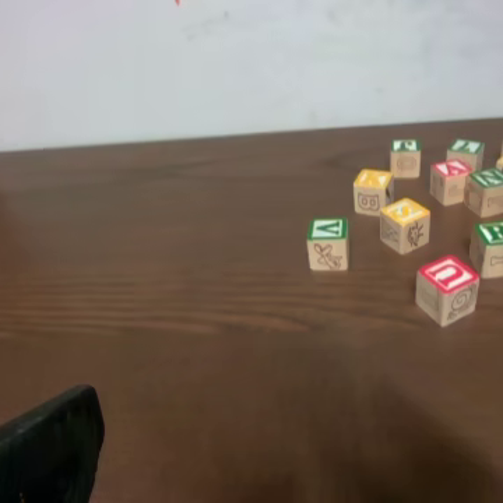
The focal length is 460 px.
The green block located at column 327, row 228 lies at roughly 355 mm from the camera.
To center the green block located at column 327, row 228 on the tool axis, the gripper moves 9 mm right and 68 mm down.
